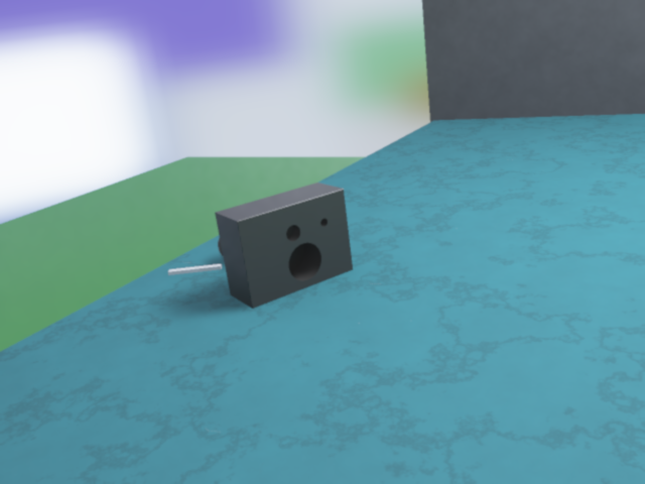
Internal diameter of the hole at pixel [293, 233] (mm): 21 millimeters
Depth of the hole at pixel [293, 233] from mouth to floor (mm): 15 millimeters
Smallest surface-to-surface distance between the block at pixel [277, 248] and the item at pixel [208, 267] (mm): 98 millimeters
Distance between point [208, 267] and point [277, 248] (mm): 183 millimeters
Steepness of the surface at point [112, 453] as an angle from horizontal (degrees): 0°
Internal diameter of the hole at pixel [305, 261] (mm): 50 millimeters
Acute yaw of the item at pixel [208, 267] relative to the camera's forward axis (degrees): 86°
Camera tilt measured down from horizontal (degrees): 19°
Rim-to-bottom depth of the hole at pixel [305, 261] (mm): 40 millimeters
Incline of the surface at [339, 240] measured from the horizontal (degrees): 90°
